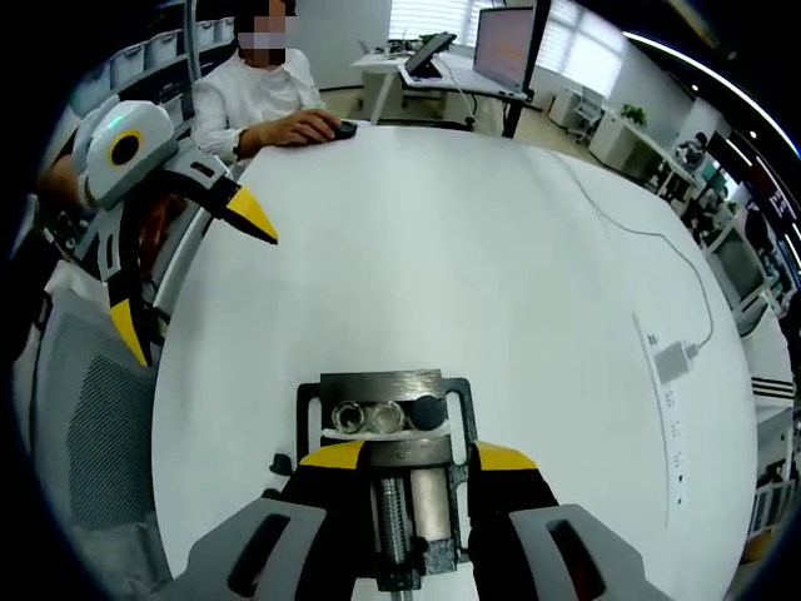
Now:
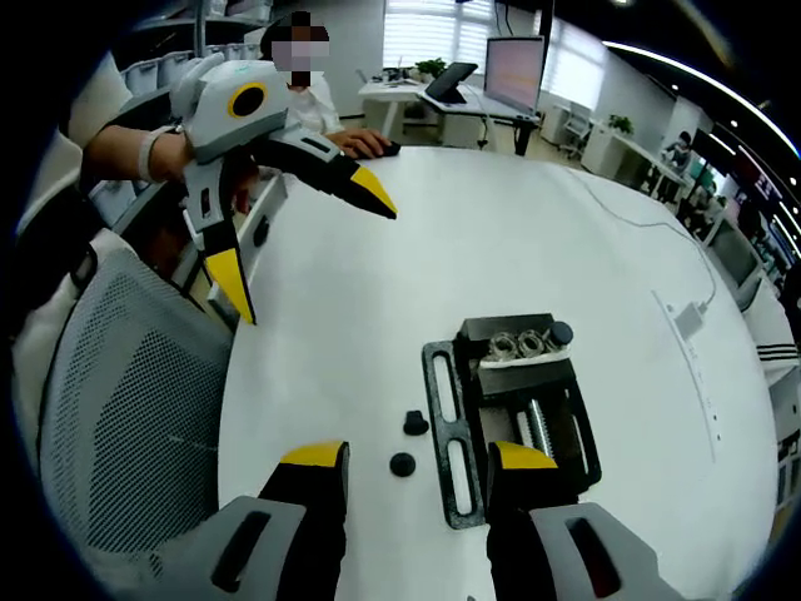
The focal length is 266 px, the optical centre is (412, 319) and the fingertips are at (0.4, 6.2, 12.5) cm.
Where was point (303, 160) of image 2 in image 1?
[192, 187]
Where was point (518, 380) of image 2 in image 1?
[365, 456]
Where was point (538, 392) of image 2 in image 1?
[398, 471]
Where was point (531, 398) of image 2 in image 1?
[385, 477]
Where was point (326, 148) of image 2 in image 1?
[211, 171]
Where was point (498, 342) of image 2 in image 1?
[344, 411]
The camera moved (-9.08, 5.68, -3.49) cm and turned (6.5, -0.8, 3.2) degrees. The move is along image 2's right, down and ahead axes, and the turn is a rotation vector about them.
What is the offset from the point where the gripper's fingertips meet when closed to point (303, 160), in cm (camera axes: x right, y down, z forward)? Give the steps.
In image 1: (192, 187)
Lens distortion: too large to triangulate
Depth by eye ≈ 16.5 cm
Right of the camera ≈ -8.4 cm
Down from the camera ≈ -12.2 cm
Offset = (right, down, depth) − fingertips = (-8.4, -12.2, 16.5) − (0.4, 6.2, 12.5) = (-8.8, -18.4, 4.0) cm
Between the fingers? no
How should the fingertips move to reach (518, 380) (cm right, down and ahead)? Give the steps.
In image 1: (365, 456)
Lens distortion: too large to triangulate
Depth by eye ≈ 16.5 cm
Right of the camera ≈ 7.1 cm
Down from the camera ≈ 4.1 cm
Offset = (right, down, depth) − fingertips = (7.1, 4.1, 16.5) − (0.4, 6.2, 12.5) = (6.7, -2.1, 4.0) cm
Between the fingers? no
